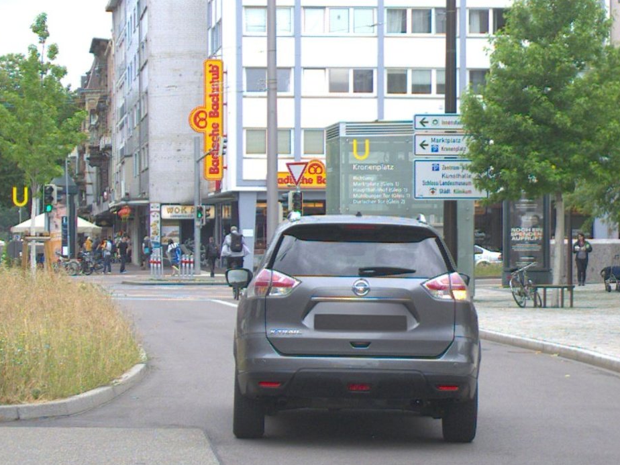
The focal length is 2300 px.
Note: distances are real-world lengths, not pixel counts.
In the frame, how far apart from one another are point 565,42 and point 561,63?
2.55 ft

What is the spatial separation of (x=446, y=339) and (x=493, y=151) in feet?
115

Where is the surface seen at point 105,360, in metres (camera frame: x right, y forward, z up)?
(-1.97, 22.03, -1.22)

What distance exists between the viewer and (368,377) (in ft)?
52.1

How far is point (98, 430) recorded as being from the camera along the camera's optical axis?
1808cm

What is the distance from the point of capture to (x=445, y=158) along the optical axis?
54.1 meters

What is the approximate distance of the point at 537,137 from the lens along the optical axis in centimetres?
5017

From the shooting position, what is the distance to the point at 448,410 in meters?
16.6

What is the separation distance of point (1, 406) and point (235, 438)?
87.3 inches

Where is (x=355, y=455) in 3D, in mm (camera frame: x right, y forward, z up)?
(321, 16068, -1545)

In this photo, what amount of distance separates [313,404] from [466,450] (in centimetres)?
123

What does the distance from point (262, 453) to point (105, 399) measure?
410 centimetres

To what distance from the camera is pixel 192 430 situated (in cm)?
1862

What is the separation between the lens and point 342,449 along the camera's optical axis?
54.3 ft

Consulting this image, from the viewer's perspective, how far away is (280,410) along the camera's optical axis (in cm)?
1654

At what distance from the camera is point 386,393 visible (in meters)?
16.0

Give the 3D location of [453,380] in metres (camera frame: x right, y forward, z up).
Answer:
(0.99, 15.93, -1.01)

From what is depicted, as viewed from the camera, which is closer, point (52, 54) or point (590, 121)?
point (590, 121)

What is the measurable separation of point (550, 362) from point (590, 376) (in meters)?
2.72
